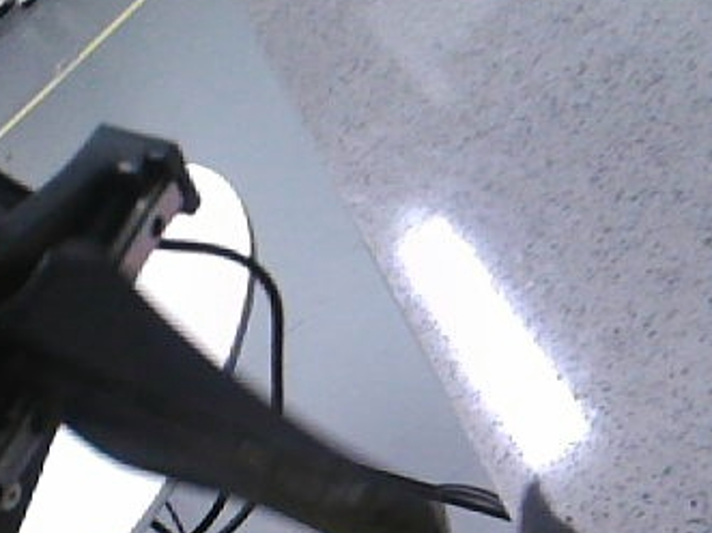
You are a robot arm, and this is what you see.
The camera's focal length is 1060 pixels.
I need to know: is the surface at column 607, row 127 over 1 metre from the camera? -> no
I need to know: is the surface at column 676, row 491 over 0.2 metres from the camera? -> yes
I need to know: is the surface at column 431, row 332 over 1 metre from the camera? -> no
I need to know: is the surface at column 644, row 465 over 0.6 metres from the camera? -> no
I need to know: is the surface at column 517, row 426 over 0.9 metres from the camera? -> no
